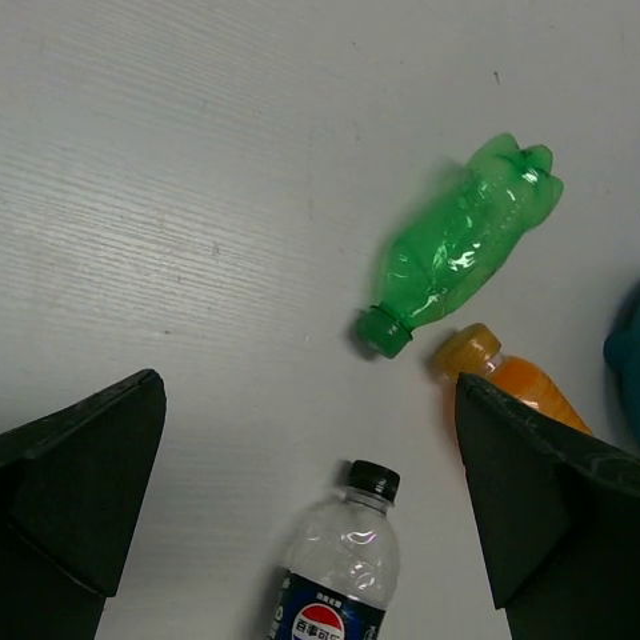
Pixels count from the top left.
Input: A robot computes the horizontal offset from the green bottle near x=459, y=243 to the blue label near x=314, y=612 in image pixels, with x increasing rightward. Is that offset negative or positive?
Output: Negative.
Input: To make space for a caption beside the green bottle near x=459, y=243, away from the blue label near x=314, y=612, should the image be padded on the left or right edge?
Output: Right.
Input: A scanner reads this picture one horizontal line at a time, beginning with the bottom line. Which of the green bottle near x=459, y=243 or the blue label near x=314, y=612 does it reach first?
Output: The blue label.
